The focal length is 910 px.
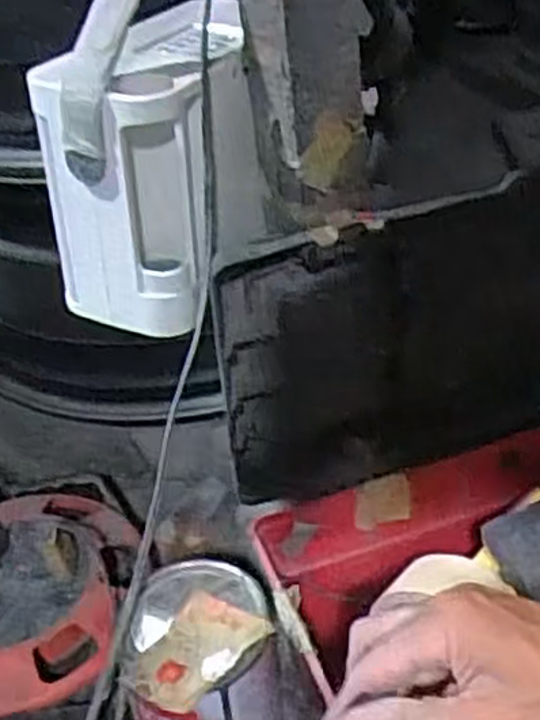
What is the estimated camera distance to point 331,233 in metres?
0.537

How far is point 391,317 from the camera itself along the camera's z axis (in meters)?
0.603

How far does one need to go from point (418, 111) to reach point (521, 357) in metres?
0.611

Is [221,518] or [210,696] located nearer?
[210,696]

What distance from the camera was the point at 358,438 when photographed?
2.138ft

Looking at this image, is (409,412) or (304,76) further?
(409,412)

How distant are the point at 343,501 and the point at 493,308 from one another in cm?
17.1

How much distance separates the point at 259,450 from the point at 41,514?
0.697 ft

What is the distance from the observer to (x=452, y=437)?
67.5 cm

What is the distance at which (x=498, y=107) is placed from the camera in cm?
117.0

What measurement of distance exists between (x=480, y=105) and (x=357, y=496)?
0.713 metres

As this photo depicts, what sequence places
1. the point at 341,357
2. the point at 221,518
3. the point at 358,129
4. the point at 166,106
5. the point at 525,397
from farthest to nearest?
the point at 221,518 > the point at 525,397 > the point at 341,357 > the point at 358,129 > the point at 166,106

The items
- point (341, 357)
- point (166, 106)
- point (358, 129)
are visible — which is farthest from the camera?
point (341, 357)

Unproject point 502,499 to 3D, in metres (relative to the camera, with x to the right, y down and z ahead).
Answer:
(0.178, 0.107, 0.695)

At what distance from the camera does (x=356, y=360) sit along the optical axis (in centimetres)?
61.8

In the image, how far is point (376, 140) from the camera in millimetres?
559

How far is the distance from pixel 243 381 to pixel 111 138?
182mm

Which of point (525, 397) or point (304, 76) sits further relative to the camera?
point (525, 397)

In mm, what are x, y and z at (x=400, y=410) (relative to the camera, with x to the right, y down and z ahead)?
(94, 36, 652)

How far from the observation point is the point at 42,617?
658 millimetres

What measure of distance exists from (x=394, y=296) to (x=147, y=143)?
7.18 inches

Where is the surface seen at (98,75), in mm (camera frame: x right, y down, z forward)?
(-92, -153, 494)

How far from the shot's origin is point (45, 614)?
0.660 metres
